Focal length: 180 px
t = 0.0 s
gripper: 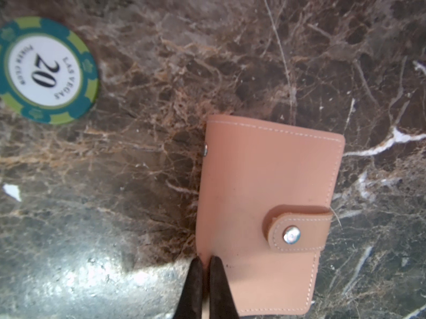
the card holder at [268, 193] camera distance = 9 centimeters
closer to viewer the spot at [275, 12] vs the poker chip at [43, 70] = the poker chip at [43, 70]
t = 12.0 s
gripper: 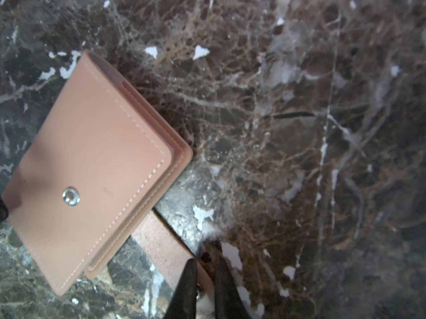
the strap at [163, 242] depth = 10 centimeters
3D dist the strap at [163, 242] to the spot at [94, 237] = 3 centimeters
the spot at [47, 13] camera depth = 11 centimeters
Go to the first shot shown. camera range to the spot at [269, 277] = 10 centimeters
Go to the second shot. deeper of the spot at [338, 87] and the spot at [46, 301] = the spot at [46, 301]
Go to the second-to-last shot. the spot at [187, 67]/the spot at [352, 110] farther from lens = the spot at [352, 110]
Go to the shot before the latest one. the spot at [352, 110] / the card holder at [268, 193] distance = 8 centimeters
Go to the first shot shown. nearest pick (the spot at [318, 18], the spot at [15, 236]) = the spot at [15, 236]
